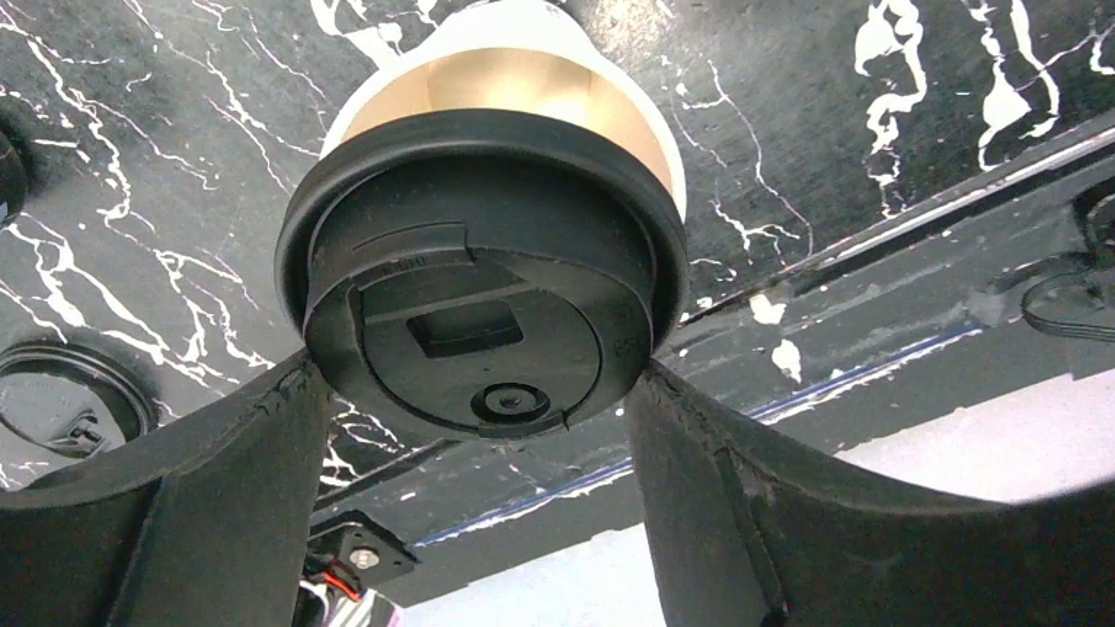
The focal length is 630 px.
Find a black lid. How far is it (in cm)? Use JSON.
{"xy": [483, 262], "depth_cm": 10.6}
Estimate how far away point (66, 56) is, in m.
0.243
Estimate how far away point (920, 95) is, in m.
0.238
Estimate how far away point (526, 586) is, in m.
0.459
